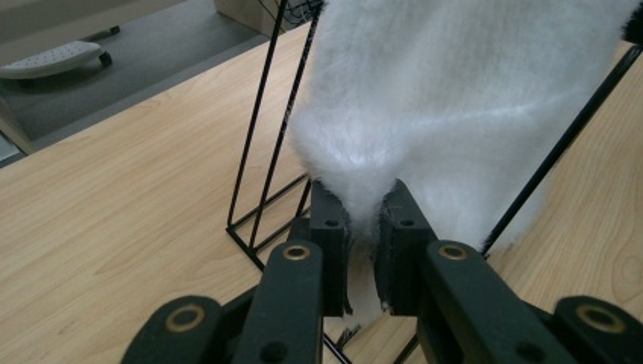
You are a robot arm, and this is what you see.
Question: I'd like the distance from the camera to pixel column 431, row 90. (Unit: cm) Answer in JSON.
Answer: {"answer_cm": 9.8}

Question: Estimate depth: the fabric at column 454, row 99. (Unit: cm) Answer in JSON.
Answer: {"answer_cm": 10.1}

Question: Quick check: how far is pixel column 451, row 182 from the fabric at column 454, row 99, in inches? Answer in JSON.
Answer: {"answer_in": 1.1}

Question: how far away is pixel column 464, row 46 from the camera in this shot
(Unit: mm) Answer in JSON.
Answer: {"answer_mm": 96}

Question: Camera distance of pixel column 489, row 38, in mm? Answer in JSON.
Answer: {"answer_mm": 96}

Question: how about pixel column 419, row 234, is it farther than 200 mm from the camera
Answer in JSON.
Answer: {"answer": false}

